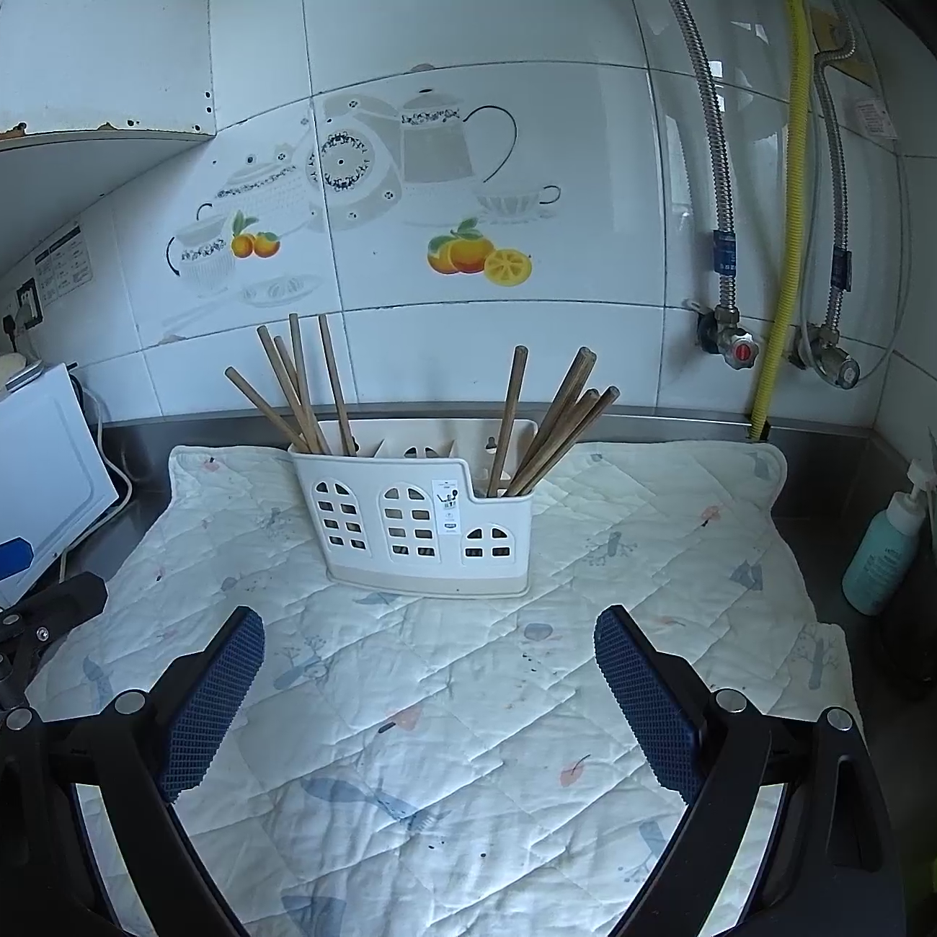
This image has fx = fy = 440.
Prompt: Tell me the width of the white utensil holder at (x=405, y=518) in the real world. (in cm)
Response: 18.6 cm

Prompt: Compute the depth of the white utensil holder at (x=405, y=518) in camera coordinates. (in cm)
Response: 34.9 cm

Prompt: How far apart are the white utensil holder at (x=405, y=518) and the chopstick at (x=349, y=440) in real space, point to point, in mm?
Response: 93 mm

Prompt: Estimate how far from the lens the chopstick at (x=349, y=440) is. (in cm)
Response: 38.9 cm

